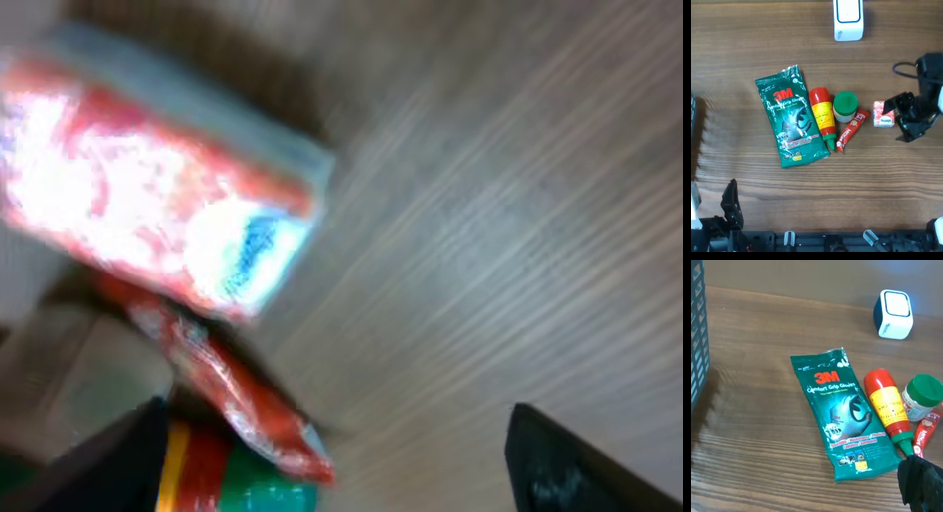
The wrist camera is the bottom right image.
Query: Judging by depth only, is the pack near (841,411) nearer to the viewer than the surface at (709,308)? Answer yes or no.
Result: Yes
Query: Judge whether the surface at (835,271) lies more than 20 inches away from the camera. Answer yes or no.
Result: Yes
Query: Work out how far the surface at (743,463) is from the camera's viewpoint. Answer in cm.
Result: Its depth is about 36.8 centimeters.
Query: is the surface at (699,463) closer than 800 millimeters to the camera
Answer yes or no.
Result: Yes
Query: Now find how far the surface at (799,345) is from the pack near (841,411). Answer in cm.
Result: Estimated: 21.9 centimeters.
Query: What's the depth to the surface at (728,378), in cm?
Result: Roughly 46.9 centimeters.
